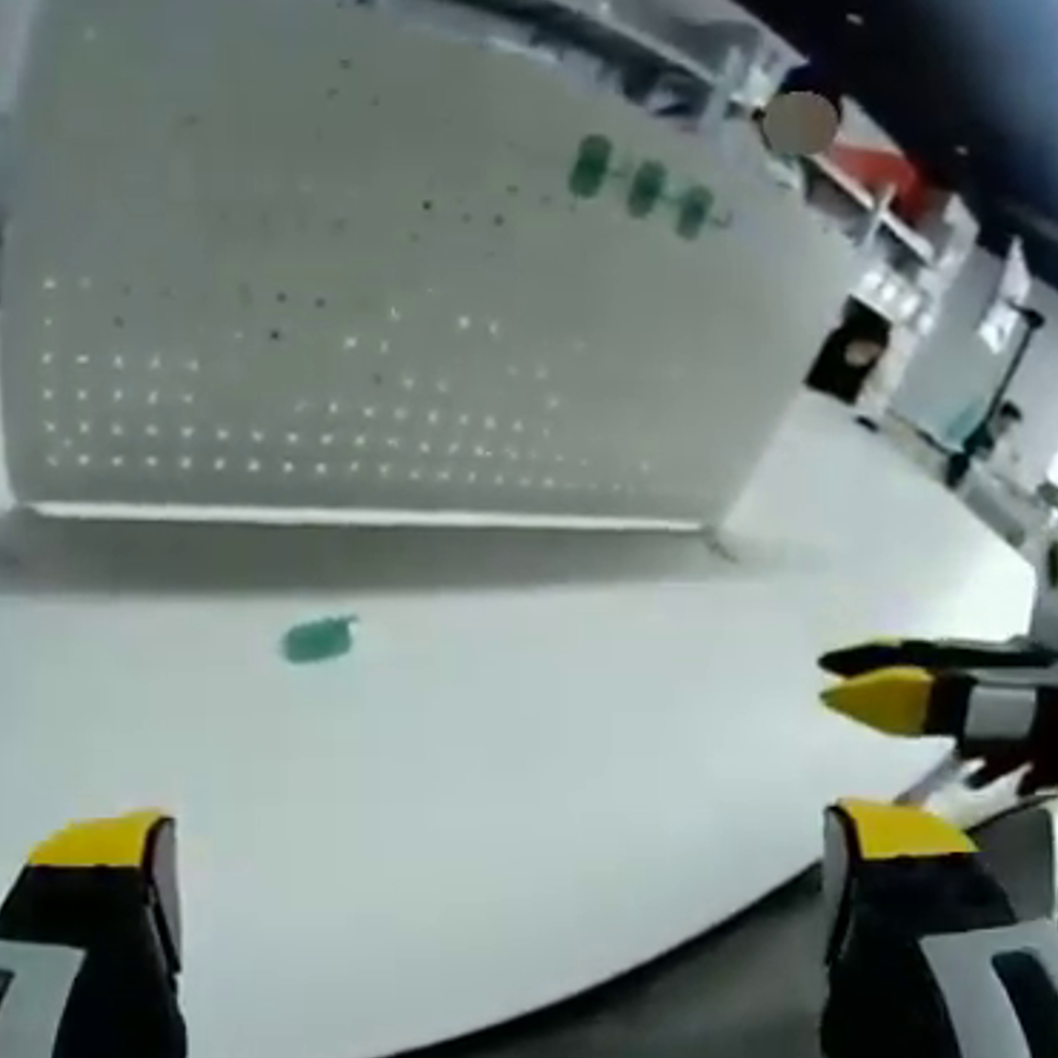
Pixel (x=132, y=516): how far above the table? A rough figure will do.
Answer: 0 cm.
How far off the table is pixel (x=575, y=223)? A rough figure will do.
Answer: 27 cm.
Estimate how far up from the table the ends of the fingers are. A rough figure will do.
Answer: 19 cm.
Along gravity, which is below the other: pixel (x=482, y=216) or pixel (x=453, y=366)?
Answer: Pixel (x=453, y=366).
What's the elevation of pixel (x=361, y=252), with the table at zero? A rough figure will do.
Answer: 22 cm.
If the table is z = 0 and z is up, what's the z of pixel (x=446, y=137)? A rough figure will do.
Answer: 30 cm.
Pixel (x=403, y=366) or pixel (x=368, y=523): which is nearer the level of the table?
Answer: Pixel (x=368, y=523).
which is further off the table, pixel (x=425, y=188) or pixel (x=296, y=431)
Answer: Pixel (x=425, y=188).
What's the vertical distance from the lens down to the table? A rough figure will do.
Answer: 30 cm.
